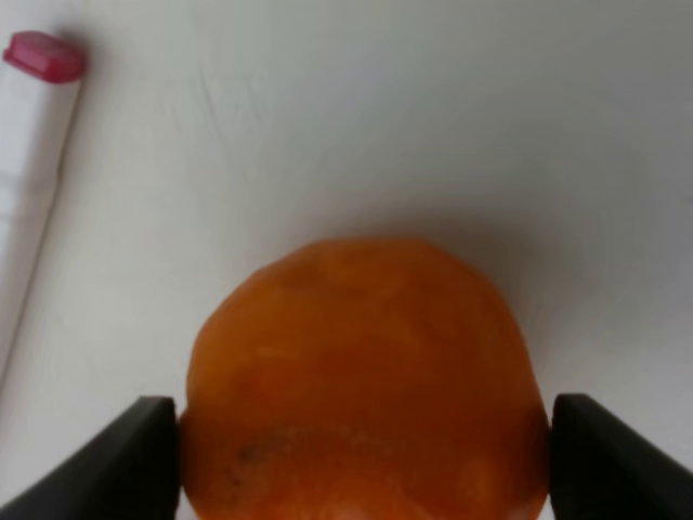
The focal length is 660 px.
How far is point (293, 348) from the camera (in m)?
0.107
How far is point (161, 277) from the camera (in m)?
0.161
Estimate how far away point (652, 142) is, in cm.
13.4
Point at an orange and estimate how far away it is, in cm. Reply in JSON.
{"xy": [357, 379], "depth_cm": 10.5}
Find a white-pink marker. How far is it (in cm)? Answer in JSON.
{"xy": [27, 163], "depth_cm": 14.3}
